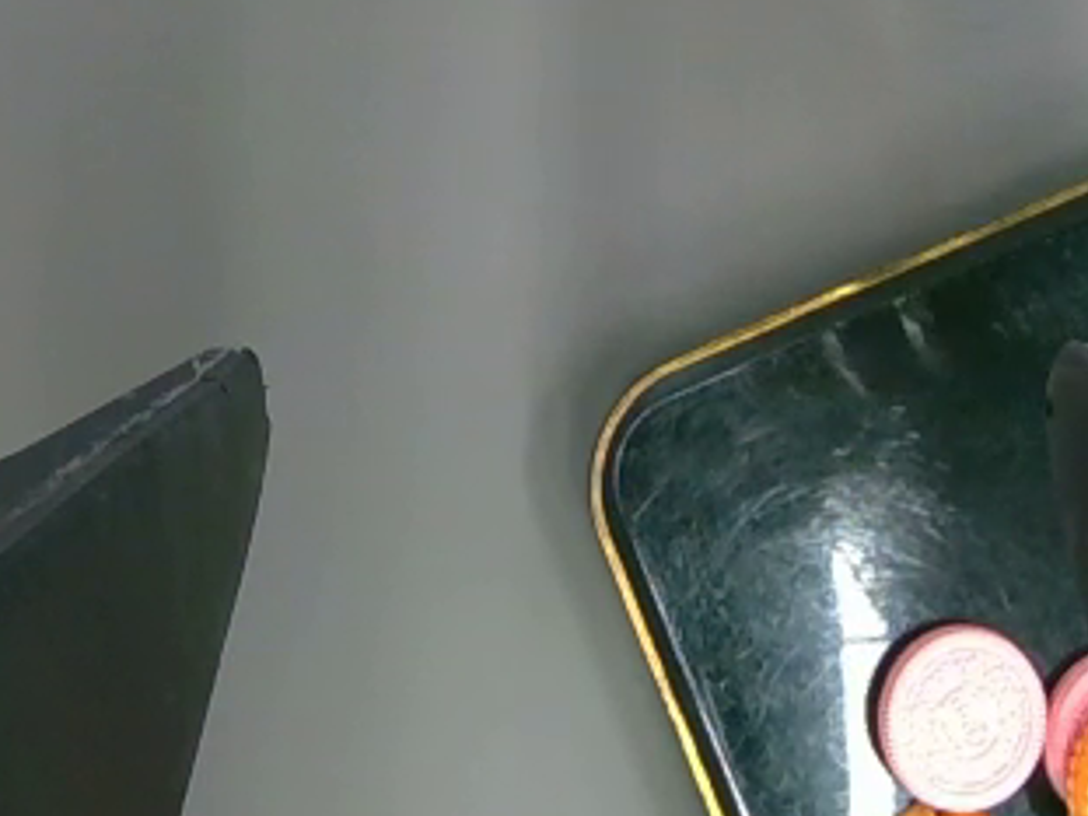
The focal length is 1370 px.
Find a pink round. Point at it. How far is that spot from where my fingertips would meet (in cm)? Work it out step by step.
Where the fingertips would meet: at (652, 381), depth ≈ 14.9 cm
Pink round: at (963, 695), depth ≈ 33.9 cm
Forward = object depth - fingertip depth = 33.9 - 14.9 = 19.0 cm
Right of the fingertips ≈ 7.9 cm
Down from the fingertips ≈ 10.3 cm
Total distance = √(forward² + right² + down²) = √(19.0² + 7.9² + 10.3²) = 23.0 cm
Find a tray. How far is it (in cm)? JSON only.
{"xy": [823, 485], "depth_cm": 34.5}
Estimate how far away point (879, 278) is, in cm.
33.6
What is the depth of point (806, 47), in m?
0.361
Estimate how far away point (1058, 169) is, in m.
0.374
